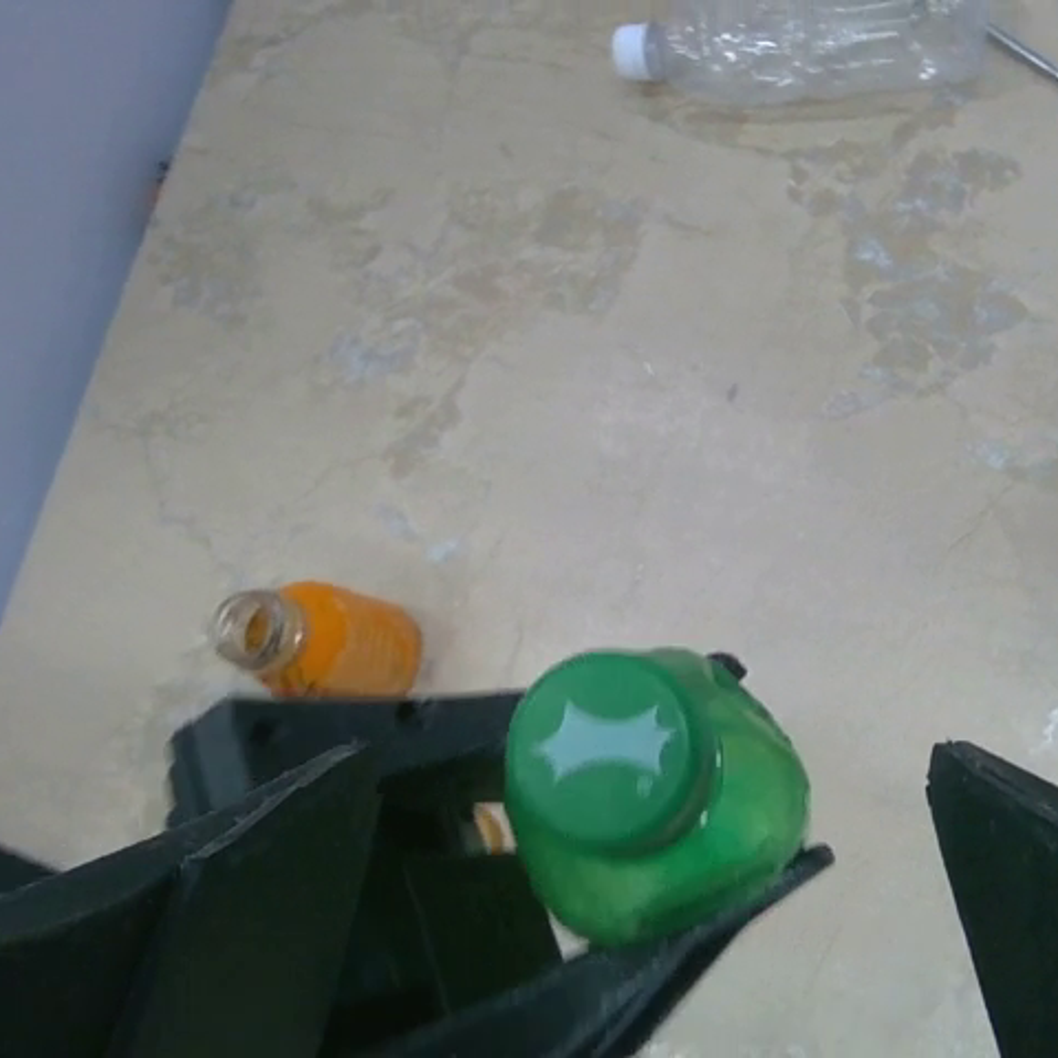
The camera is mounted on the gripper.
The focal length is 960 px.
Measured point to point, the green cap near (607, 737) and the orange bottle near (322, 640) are 15 in apart.
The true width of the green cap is 1 in.
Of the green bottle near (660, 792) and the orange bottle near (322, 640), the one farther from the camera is the orange bottle.
